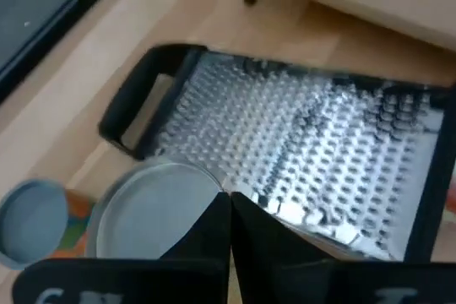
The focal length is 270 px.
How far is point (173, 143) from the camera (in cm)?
19.6
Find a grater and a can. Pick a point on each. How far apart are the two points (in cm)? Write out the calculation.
Grater: pixel (317, 138), depth ≈ 16.7 cm
Can: pixel (43, 212), depth ≈ 19.9 cm
Gap across the image ≈ 19.4 cm
Depth gap = 19.9 − 16.7 = 3.2 cm
Distance = √(gap across the image² + depth gap²) = √(19.4² + 3.2²) = 19.7 cm
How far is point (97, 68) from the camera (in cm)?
31.2
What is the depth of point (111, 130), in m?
0.236
